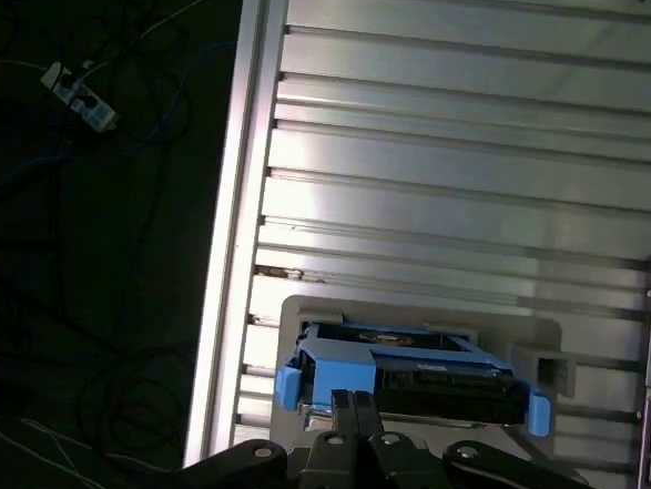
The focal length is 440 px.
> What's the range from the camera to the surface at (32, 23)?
About 121.2 centimetres from the camera.
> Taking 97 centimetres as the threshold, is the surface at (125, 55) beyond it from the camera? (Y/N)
Y.
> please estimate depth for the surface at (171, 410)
The surface at (171, 410) sits about 118.3 centimetres away.
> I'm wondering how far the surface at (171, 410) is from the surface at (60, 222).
Around 60.1 centimetres.
